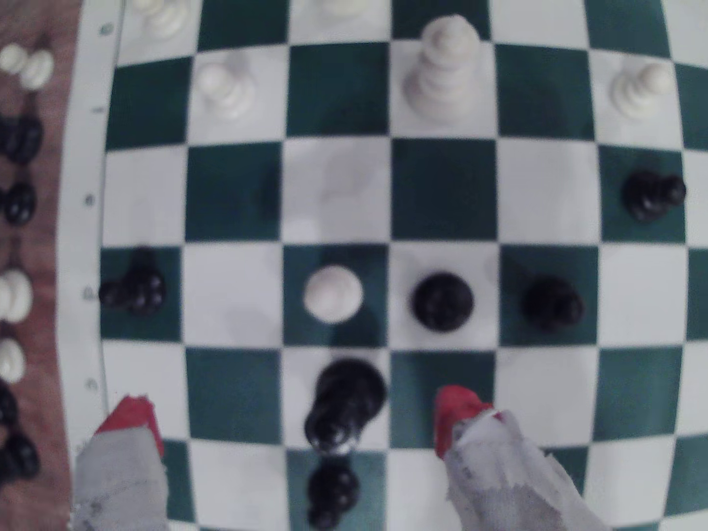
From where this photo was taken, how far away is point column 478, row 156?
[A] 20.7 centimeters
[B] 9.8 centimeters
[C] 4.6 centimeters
A
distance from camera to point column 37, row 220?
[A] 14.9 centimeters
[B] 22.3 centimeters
B
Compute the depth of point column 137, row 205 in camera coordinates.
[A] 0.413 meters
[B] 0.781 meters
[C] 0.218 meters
C
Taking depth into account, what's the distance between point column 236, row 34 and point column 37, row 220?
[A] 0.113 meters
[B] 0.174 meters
A
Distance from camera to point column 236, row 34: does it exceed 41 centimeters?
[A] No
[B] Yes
A
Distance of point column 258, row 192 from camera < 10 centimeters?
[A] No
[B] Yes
A
